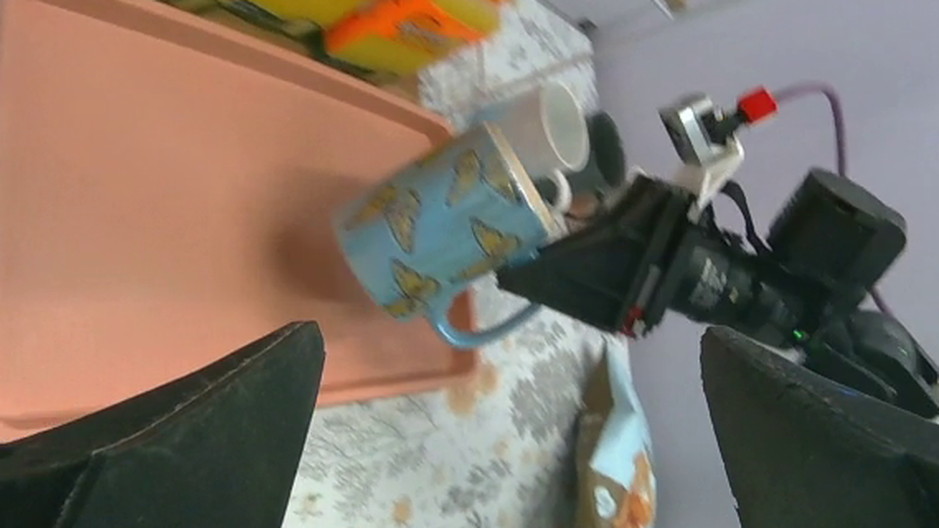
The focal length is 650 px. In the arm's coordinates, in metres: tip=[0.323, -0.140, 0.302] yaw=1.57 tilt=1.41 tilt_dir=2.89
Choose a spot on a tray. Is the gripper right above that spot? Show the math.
Tray: pixel (182, 154)
Where the gripper would land: (4, 420)
Gap right in the picture ≈ 0.045 m
Gap up in the picture ≈ 0.156 m
Picture right, in the arm's axes = (cos(yaw), sin(yaw)) = (cos(1.57), sin(1.57)) = (0.001, 1.000)
Picture up, in the arm's axes = (-sin(yaw), cos(yaw)) = (-1.000, 0.001)
Move = gap right × picture right + gap up × picture up = 0.045 × (0.001, 1.000) + 0.156 × (-1.000, 0.001) = (-0.156, 0.045) m
Target = tip + move = (0.323, -0.140) + (-0.156, 0.045) = (0.167, -0.095) m
Length of the move = √((-0.156)² + 0.045²) = 0.162 m
Lined up (within 0.02 m)? 0.162 ≥ 0.02, so no
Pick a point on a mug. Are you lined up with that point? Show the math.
Mug: pixel (459, 215)
Where the gripper would land: (4, 420)
Gap right in the picture ≈ 0.145 m
Gap up in the picture ≈ 0.126 m
Picture right, in the arm's axes = (cos(yaw), sin(yaw)) = (cos(1.57), sin(1.57)) = (0.001, 1.000)
Picture up, in the arm's axes = (-sin(yaw), cos(yaw)) = (-1.000, 0.001)
Move = gap right × picture right + gap up × picture up = 0.145 × (0.001, 1.000) + 0.126 × (-1.000, 0.001) = (-0.126, 0.145) m
Target = tip + move = (0.323, -0.140) + (-0.126, 0.145) = (0.197, 0.005) m
Length of the move = √((-0.126)² + 0.145²) = 0.192 m
Lined up (within 0.02 m)? 0.192 ≥ 0.02, so no
